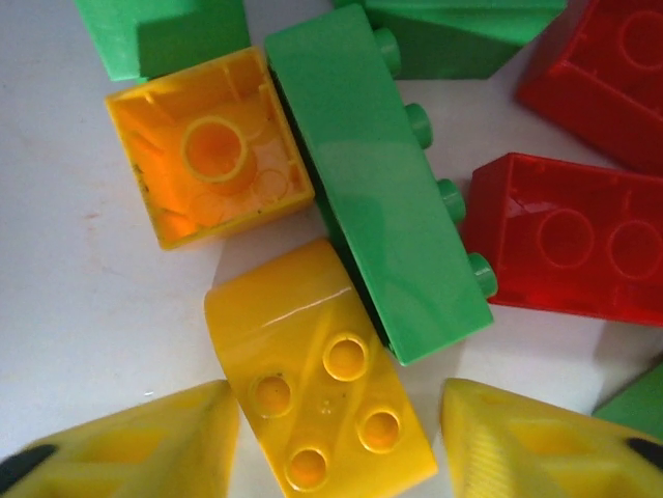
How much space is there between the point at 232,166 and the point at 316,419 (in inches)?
2.22

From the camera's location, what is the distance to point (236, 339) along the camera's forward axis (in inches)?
3.30

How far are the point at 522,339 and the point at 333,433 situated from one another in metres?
0.057

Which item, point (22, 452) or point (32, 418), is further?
point (32, 418)

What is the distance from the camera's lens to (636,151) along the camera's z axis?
98mm

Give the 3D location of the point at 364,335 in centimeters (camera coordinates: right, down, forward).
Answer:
(0.7, 1.8, 8.3)

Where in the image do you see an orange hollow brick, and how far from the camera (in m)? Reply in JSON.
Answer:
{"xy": [207, 145], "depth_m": 0.084}

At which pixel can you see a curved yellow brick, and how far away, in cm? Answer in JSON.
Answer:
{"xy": [316, 389], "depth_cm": 8.2}

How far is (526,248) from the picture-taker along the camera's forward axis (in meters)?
0.086

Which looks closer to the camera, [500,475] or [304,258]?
[500,475]

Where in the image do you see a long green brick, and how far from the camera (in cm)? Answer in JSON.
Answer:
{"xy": [378, 197], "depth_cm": 7.3}

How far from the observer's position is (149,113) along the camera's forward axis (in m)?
0.083

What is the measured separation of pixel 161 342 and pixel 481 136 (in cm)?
9.7

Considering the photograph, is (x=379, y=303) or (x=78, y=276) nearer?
(x=379, y=303)

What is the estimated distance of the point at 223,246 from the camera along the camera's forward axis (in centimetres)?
10.1

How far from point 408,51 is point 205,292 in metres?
0.073

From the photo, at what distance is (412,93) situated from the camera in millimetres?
105

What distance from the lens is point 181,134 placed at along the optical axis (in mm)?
89

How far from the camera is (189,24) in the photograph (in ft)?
0.271

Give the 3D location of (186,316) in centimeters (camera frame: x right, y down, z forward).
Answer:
(-3.6, 1.7, 10.0)
